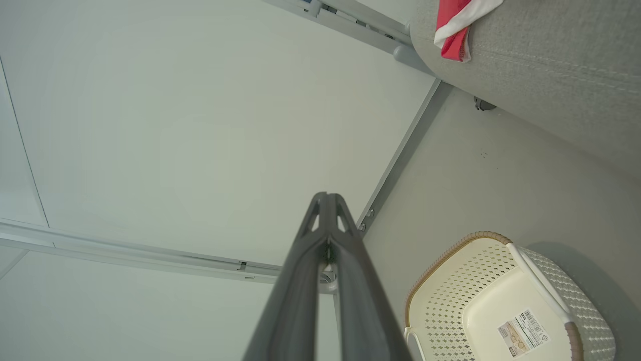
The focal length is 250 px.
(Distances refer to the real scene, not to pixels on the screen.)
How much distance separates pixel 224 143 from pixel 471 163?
0.718 metres

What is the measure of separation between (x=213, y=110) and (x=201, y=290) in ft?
2.110

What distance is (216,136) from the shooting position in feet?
2.542

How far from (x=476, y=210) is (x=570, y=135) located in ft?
1.301

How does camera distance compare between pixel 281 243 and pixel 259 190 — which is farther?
pixel 281 243

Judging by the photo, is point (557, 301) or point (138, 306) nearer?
point (557, 301)

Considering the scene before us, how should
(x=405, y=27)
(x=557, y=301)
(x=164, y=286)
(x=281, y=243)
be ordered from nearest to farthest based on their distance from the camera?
(x=557, y=301), (x=405, y=27), (x=164, y=286), (x=281, y=243)

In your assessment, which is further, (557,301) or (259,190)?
(259,190)

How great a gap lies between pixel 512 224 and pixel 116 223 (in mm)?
1246

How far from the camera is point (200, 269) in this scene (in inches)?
37.73

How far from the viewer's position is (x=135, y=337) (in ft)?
2.368

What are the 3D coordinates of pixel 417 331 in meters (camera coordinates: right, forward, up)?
(0.200, 0.496, -0.310)

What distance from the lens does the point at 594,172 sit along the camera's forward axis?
38.2 cm

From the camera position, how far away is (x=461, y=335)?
0.510m

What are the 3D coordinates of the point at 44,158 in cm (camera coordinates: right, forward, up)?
(-89.5, 76.0, 6.9)

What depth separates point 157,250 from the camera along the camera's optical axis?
0.994m

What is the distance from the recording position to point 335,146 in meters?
0.827

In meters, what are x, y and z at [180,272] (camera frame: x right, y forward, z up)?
(-0.526, 0.921, -0.351)

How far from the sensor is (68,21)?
579 mm

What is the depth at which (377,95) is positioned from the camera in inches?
29.39

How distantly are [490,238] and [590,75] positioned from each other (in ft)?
1.003

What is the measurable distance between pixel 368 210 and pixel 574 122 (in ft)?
2.885

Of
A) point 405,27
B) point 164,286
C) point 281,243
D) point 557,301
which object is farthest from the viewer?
point 281,243
